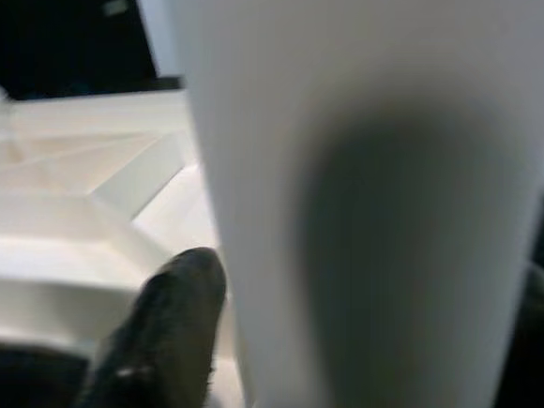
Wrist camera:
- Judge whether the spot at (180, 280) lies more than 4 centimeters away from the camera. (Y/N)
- Y
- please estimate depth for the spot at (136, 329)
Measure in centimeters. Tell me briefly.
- Somewhere near 6.1 centimeters.
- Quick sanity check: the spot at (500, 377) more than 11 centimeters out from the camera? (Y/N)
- N
